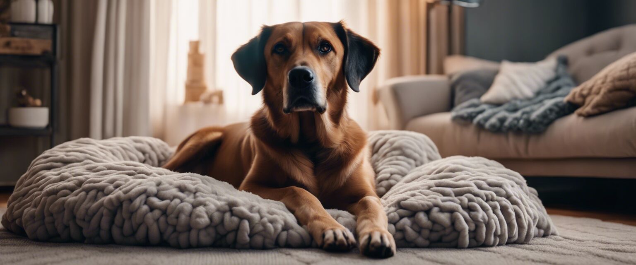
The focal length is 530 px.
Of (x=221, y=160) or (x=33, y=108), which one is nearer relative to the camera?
(x=221, y=160)

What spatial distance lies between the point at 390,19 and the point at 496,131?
2032 millimetres

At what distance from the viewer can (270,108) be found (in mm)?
1742

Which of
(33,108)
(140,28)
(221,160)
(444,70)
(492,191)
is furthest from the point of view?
(444,70)

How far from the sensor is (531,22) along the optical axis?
15.7 ft

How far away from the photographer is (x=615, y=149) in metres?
2.19

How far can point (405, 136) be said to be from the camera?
215 cm

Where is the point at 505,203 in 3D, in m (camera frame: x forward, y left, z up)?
(1.40, -0.49, -0.19)

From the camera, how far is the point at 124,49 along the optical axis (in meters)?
3.73

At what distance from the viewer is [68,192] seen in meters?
1.39

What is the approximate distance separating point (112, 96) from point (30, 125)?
628 millimetres

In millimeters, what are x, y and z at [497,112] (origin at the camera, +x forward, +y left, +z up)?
(2881, -975, 107)

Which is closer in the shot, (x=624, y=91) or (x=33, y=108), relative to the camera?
(x=624, y=91)

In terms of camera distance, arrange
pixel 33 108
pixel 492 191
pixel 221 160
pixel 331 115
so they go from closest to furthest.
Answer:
1. pixel 492 191
2. pixel 331 115
3. pixel 221 160
4. pixel 33 108

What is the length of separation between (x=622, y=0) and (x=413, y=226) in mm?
3917

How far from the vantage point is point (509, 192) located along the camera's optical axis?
4.78ft

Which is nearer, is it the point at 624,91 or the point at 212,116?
the point at 624,91

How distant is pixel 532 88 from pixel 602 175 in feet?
3.49

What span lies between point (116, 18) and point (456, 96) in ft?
7.77

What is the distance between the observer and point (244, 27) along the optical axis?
408 cm

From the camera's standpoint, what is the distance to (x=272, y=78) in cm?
174

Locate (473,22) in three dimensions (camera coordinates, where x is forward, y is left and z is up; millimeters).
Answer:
(4758, -1388, 980)

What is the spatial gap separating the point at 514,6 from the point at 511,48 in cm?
38
